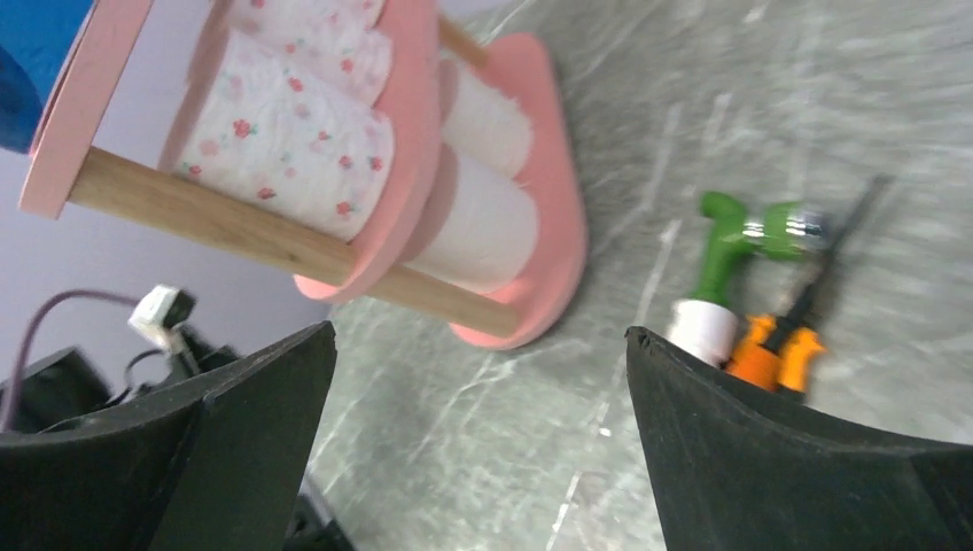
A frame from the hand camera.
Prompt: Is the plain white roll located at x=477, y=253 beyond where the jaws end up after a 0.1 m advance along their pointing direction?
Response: Yep.

